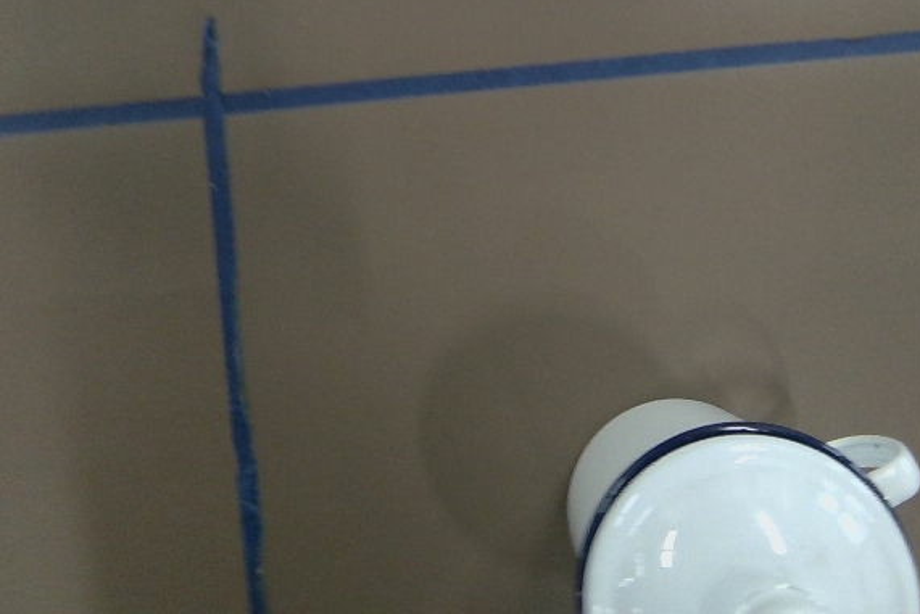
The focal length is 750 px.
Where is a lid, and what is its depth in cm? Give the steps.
Position in the image: (743, 518)
Opposite edges: (595, 518), (895, 518)
Size in the image = 895 − 595 = 300 px
Physical size ≈ 9.5 cm
Depth = focal length × physical size ÷ size in the image = 750 × 9.5 ÷ 300 = 23.8 cm
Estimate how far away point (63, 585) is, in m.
0.333
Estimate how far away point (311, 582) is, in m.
0.335
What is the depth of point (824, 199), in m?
0.350
